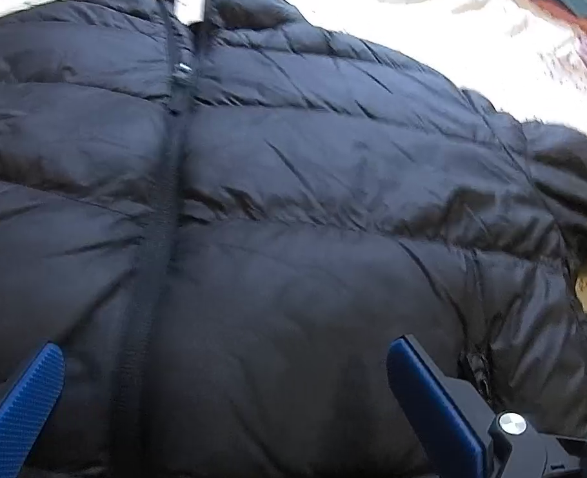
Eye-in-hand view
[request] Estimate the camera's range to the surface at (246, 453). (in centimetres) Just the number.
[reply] 11.2
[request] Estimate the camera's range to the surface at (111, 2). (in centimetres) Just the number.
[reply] 28.2
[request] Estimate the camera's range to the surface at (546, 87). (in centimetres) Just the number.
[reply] 51.7
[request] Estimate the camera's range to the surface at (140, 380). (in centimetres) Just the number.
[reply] 11.3
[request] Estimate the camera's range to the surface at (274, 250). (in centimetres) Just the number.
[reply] 16.5
